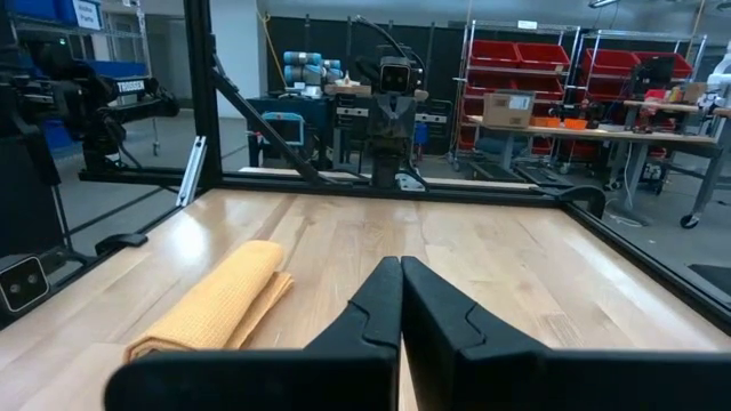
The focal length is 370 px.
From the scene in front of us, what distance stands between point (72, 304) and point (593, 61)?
4302mm

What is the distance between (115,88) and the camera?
689mm

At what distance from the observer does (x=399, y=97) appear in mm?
565

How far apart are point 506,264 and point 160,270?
0.443 m

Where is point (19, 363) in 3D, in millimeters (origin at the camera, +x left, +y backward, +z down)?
(283, -301, 127)

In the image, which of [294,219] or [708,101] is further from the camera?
[708,101]

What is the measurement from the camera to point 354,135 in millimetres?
2562

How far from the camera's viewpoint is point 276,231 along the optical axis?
566mm

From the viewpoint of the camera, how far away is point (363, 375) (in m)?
0.036

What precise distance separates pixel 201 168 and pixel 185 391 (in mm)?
734

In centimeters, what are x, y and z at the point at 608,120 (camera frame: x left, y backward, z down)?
(-212.9, -325.2, -77.4)

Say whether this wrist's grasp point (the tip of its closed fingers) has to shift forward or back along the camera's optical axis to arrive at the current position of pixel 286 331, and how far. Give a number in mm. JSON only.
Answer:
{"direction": "forward", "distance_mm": 247}

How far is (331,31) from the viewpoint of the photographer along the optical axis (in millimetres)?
3752

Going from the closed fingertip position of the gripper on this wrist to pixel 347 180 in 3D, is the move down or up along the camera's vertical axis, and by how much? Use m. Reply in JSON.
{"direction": "up", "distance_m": 0.075}

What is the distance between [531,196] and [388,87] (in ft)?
1.266

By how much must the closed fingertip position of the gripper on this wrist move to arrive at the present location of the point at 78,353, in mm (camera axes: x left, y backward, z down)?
(257, -204, 105)

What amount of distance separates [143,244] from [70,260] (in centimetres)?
8.2

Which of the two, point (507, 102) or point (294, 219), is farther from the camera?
point (507, 102)

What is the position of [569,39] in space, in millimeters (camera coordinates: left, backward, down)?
(-2037, -3705, -1698)

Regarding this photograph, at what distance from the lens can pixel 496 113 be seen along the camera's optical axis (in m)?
2.738

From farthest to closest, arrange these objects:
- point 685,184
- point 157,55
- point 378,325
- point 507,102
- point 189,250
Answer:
point 157,55, point 685,184, point 507,102, point 189,250, point 378,325

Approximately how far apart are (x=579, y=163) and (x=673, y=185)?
851mm

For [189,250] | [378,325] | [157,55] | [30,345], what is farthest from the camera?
[157,55]

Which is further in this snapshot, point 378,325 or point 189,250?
point 189,250

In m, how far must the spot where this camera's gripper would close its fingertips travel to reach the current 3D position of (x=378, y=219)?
0.523

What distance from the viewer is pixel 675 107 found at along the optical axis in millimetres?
2886

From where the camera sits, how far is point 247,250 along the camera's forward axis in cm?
41.1
